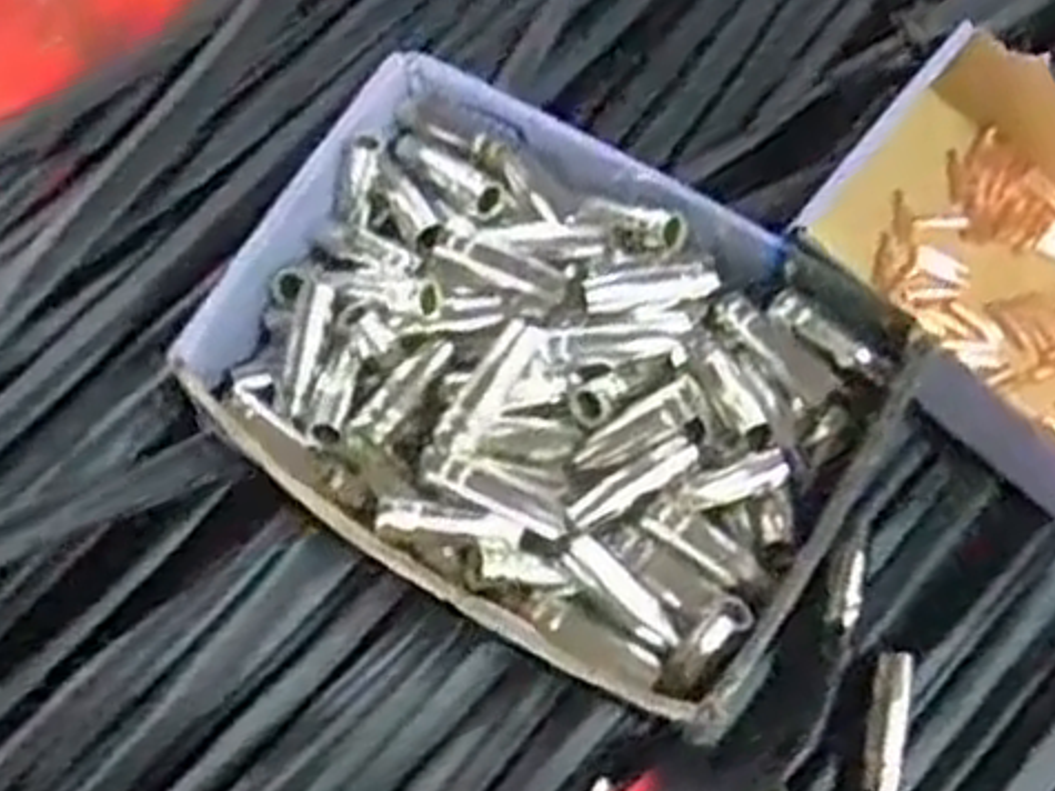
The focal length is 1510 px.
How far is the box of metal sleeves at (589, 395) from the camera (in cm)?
59.2
